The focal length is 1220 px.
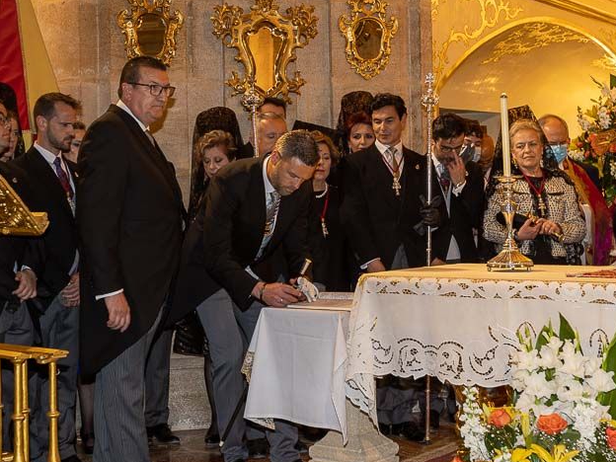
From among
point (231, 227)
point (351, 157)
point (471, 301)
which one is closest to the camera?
point (471, 301)

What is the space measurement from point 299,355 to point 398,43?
3.51 m

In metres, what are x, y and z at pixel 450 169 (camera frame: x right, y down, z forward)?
(0.78, -0.34, 6.67)

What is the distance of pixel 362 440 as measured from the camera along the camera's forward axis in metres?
5.18

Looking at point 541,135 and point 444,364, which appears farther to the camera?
point 541,135

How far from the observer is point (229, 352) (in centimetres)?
555

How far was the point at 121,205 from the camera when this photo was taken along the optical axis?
16.3 feet

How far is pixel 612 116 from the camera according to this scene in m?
7.18

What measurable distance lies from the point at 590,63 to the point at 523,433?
11.4 meters

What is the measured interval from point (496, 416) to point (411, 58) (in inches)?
215

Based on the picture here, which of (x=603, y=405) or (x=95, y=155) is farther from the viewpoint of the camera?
(x=95, y=155)

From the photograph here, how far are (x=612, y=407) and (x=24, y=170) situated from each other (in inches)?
133

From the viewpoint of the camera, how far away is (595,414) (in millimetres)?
2785

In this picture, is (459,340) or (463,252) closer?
(459,340)

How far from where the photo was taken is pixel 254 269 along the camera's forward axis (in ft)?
18.3

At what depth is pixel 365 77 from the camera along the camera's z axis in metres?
7.90

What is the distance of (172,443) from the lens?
6.44 metres

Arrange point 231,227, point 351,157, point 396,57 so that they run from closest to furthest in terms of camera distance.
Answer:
1. point 231,227
2. point 351,157
3. point 396,57

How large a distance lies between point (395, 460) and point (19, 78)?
3098mm

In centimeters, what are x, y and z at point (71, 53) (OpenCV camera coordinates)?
(-144, -108, 739)

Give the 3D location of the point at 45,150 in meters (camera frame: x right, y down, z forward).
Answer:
(-1.27, -0.39, 5.89)

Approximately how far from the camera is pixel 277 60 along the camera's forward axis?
7.63 meters

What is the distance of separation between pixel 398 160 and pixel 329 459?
2.04 meters
